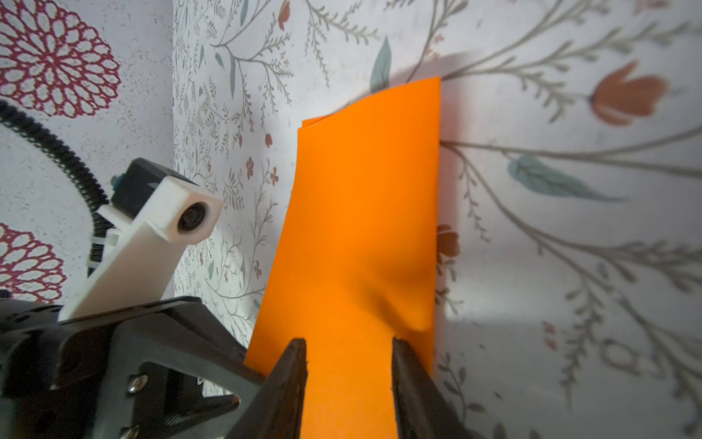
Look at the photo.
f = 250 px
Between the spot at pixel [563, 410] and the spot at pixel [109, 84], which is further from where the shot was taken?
the spot at pixel [109, 84]
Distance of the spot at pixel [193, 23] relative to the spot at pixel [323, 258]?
15.4 inches
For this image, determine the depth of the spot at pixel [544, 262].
2.5 inches
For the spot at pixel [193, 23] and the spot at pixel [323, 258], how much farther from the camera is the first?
8.2 inches
